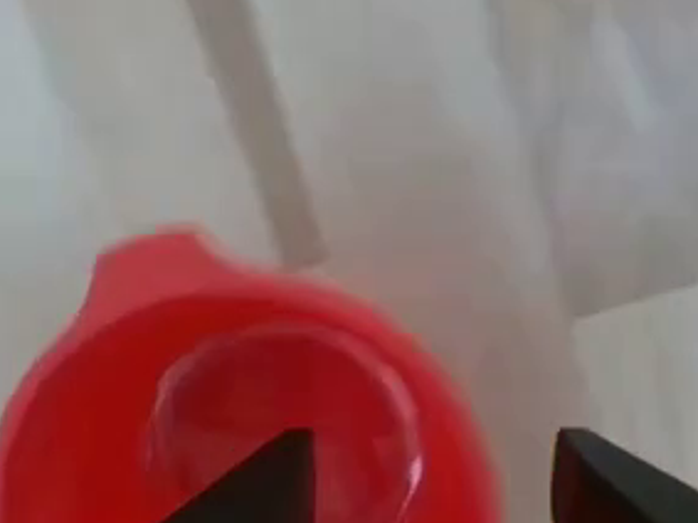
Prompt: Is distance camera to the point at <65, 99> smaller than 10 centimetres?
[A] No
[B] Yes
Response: A

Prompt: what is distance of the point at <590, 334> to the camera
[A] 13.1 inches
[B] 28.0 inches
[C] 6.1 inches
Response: C

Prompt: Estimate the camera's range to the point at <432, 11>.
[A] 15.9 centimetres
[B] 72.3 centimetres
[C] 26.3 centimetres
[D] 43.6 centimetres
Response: A

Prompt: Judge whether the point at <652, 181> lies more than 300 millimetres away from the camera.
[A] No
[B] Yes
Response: A

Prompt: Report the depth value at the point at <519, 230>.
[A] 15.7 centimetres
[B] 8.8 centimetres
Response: A

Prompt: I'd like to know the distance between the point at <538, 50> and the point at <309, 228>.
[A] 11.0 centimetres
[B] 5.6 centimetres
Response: B

